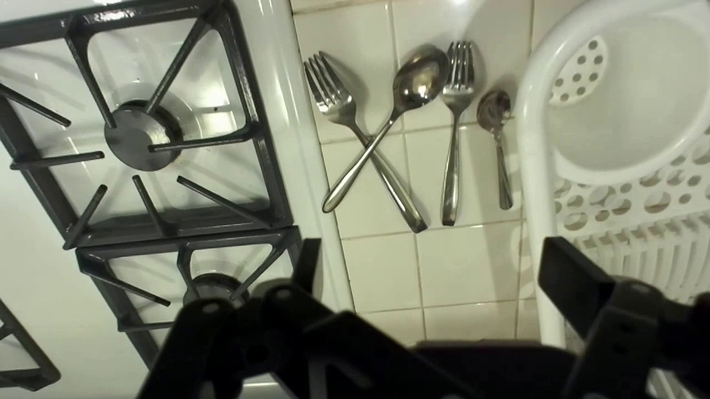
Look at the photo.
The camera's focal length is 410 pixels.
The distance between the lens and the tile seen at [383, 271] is 47 cm.
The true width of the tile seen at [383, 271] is 8 cm.
